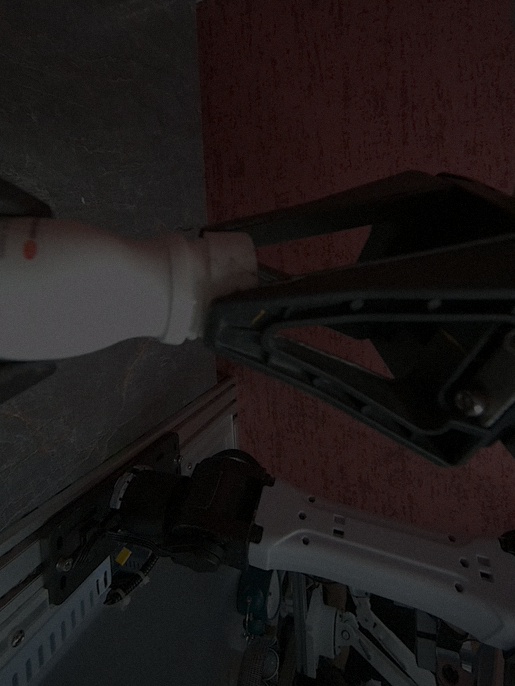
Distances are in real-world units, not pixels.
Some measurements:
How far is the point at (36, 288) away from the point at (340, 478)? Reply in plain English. Going straight from the point at (36, 288) to the point at (340, 478) covers 683 mm.
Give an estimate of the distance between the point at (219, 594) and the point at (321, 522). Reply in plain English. The actual distance between the point at (219, 594) and the point at (321, 522) is close to 443 mm.
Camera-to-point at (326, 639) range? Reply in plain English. From the lens, the point at (326, 639) is about 1147 mm away.
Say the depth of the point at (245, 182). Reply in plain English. Seen from the camera, the point at (245, 182) lies at a depth of 620 mm.
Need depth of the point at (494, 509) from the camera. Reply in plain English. From where the picture was taken, the point at (494, 509) is about 618 mm away.
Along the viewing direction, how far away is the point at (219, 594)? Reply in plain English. From where the picture was taken, the point at (219, 594) is about 671 mm away.
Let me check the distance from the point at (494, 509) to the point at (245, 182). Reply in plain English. The distance from the point at (494, 509) to the point at (245, 182) is 651 mm.
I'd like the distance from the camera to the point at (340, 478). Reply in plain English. From where the picture was taken, the point at (340, 478) is about 683 mm away.
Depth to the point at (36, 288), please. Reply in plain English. Judging by eye, the point at (36, 288) is 69 mm from the camera.
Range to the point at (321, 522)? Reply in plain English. Looking through the camera, the point at (321, 522) is about 334 mm away.
